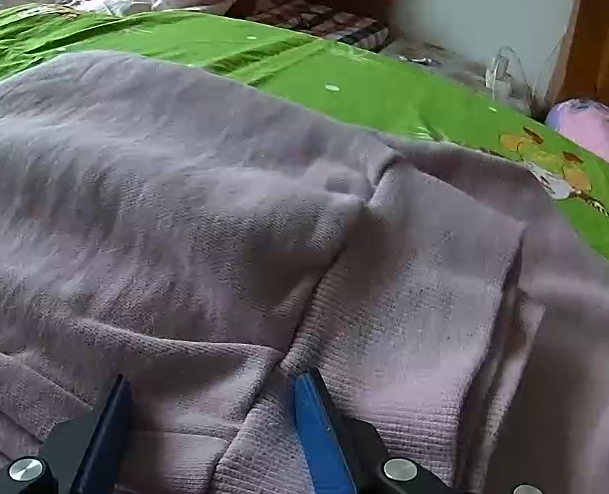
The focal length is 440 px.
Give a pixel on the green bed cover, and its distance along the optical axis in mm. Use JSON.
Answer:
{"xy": [326, 63], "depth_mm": 428}

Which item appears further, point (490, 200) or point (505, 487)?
point (490, 200)

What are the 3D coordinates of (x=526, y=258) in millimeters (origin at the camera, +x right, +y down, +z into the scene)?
(118, 4, 214)

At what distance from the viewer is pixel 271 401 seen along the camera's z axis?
11.2 centimetres

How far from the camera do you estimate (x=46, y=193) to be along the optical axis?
0.138m

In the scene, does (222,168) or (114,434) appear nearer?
(114,434)

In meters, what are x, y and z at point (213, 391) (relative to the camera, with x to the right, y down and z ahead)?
(-0.024, 0.039, 0.113)

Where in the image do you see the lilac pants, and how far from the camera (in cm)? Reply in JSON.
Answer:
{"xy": [95, 235], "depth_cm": 13.4}

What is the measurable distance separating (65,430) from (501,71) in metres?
1.472

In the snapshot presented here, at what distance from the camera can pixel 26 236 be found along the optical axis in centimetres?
13.2

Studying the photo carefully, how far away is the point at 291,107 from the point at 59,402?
0.502 feet

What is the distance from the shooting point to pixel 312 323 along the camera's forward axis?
128mm

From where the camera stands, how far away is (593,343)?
7.24 inches

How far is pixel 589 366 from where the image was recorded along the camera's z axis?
17.4 cm

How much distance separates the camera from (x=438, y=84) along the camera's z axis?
45.1 cm

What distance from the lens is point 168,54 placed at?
1.269 feet

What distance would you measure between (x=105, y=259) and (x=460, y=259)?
11.9 centimetres

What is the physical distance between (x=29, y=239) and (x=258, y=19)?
1.272m
